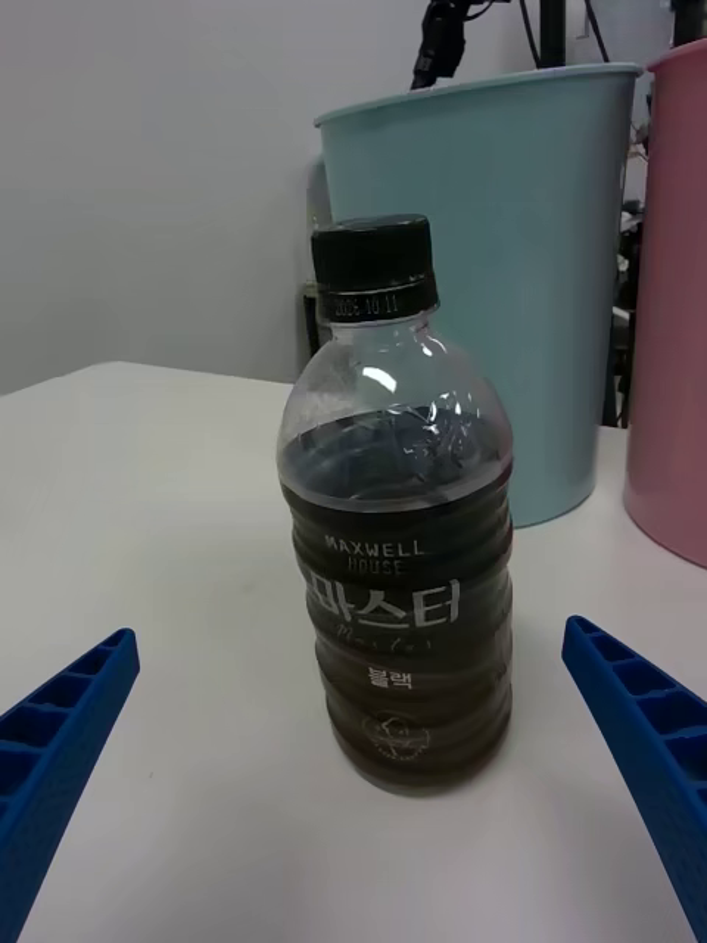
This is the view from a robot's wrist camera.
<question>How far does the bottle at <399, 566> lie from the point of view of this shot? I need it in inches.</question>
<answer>I'd estimate 6.0 in.</answer>
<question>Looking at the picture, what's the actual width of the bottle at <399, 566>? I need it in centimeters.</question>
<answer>Looks like 6.3 cm.</answer>
